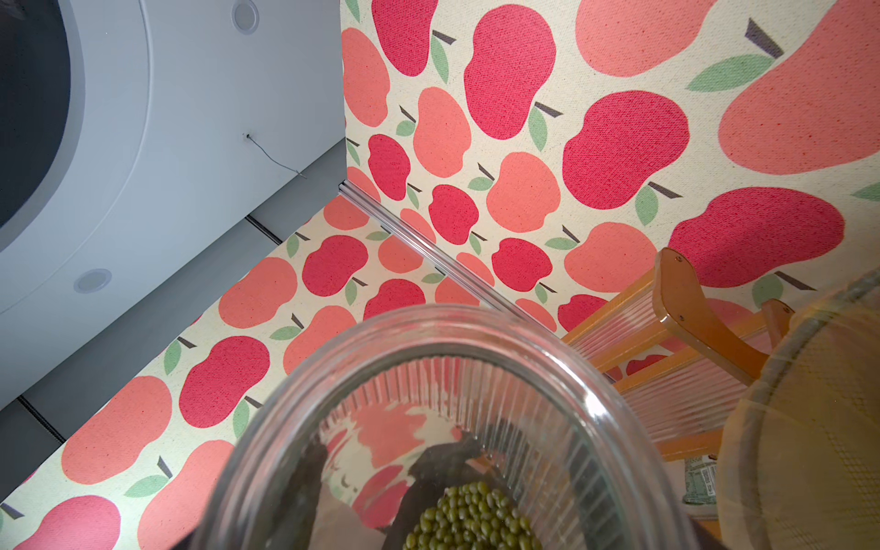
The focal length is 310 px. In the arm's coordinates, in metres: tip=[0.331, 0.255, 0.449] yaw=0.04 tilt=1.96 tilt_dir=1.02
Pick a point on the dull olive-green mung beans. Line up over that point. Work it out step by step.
Dull olive-green mung beans: pixel (471, 519)
Where the gripper would land: (489, 481)
Error right in the picture ~ -0.010 m
Error up in the picture ~ -0.002 m
Picture right, in the arm's axes = (cos(yaw), sin(yaw)) = (cos(0.04), sin(0.04)) = (0.999, 0.040)
Picture up, in the arm's axes = (-sin(yaw), cos(yaw)) = (-0.040, 0.999)
Move = error right * picture right + error up * picture up = -0.010 * (0.999, 0.040) + (-0.002) * (-0.040, 0.999) = (-0.010, -0.002) m
New position = tip + move = (0.331, 0.255) + (-0.010, -0.002) = (0.321, 0.253) m
Length of the move = sqrt((-0.010)**2 + (-0.002)**2) = 0.010 m
Lined up before moving (within 0.02 m)? 0.010 < 0.02, so yes
